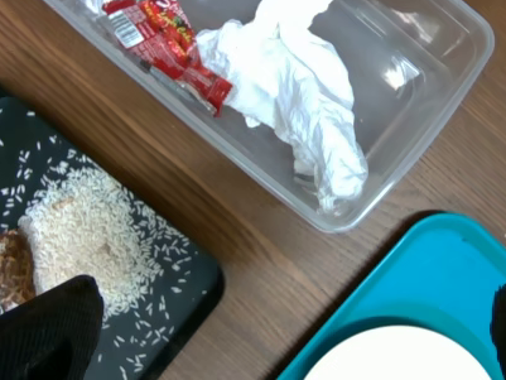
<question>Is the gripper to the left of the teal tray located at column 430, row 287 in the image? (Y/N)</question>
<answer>Y</answer>
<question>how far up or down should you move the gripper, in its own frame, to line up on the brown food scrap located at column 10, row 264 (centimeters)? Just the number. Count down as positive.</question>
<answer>14.9</answer>
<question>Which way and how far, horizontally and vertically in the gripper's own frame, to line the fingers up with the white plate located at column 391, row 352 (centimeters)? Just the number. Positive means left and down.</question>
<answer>[-8.1, 24.2]</answer>
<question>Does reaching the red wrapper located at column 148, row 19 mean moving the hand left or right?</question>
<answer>left</answer>
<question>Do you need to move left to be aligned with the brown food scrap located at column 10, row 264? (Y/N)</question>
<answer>Y</answer>
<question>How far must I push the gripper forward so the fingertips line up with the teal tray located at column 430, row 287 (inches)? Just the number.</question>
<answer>8.3</answer>
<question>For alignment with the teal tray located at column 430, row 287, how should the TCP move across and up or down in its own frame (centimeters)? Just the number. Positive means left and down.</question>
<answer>[-11.9, 19.9]</answer>
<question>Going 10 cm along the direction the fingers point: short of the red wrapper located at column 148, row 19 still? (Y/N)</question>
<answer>Y</answer>
